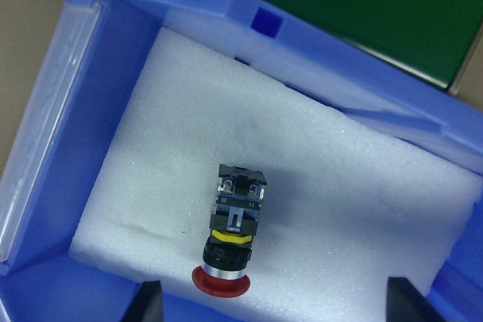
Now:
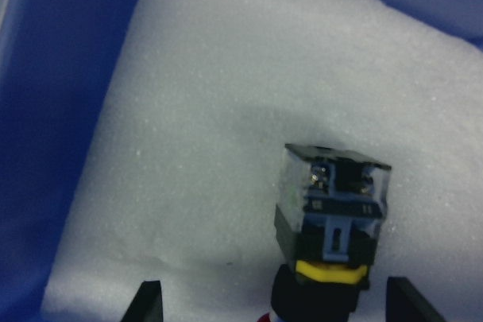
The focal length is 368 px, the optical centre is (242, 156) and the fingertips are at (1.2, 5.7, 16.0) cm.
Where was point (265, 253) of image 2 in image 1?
[205, 227]
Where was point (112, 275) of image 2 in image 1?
[112, 233]
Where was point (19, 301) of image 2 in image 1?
[58, 243]
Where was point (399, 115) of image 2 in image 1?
[293, 151]
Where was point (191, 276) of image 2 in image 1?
[159, 238]
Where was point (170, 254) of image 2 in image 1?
[148, 224]
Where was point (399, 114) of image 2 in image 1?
[293, 150]
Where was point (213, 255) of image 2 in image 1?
[173, 227]
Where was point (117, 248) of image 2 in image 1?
[116, 217]
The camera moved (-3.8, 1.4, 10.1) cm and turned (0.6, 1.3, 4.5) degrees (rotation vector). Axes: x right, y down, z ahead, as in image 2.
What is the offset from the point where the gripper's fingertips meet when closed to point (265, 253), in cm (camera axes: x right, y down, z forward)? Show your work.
Match in image 1: (205, 227)
Lens distortion: small
With the camera's turn undone = (205, 227) rotated by (-0.6, -1.3, -4.5) degrees = (202, 234)
Shift in x = 202 − 265 = -63 px
Pixels from centre = 202 − 242 = -40 px
Depth = (focal length × move right − pixels from centre × move ahead) / shift = (368 × (-3.8) − (-40) × 10.1) / (-63) = (-1398.4 − (-404)) / (-63) = -994.4 / (-63) = 15.8 cm
Right of the camera = (x − centre x) × depth / focal length = (265 − 242) × 15.8 / 368 = 1.0 cm
Down from the camera = (y − centre y) × depth / focal length = (253 − 156) × 15.8 / 368 = 4.2 cm
From the fingertips = (right, down, depth) − fingertips = (1.0, 4.2, 15.8) − (1.2, 5.7, 16.0) = (-0.2, -1.5, -0.2) cm
Between the fingers? maybe
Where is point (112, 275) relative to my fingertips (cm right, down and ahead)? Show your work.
Match in image 1: (112, 233)
Lens distortion: small
With the camera's turn undone = (112, 233) rotated by (-0.6, -1.3, -4.5) degrees = (109, 248)
Shift in y = 248 − 275 = -27 px
Pixels from centre = 248 − 156 = 92 px
Depth = (focal length × move down − pixels from centre × move ahead) / shift = (368 × 1.4 − 92 × 10.1) / (-27) = (515.2 − 929.2) / (-27) = -414 / (-27) = 15.3 cm
Right of the camera = (x − centre x) × depth / focal length = (112 − 242) × 15.3 / 368 = -5.4 cm
Down from the camera = (y − centre y) × depth / focal length = (275 − 156) × 15.3 / 368 = 4.9 cm
From the fingertips = (right, down, depth) − fingertips = (-5.4, 4.9, 15.3) − (1.2, 5.7, 16.0) = (-6.6, -0.8, -0.7) cm
Between the fingers? no
